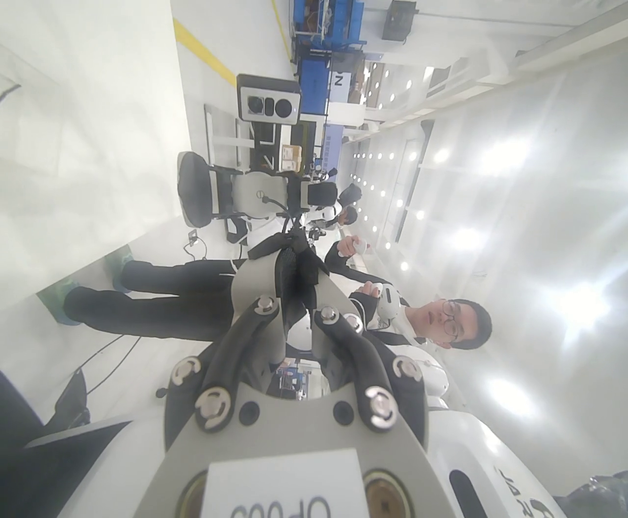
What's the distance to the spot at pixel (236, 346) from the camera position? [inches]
around 3.0in
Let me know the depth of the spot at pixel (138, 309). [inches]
around 34.4in
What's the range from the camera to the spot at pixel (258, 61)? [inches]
around 110.2in
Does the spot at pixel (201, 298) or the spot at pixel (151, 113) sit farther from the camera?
the spot at pixel (201, 298)
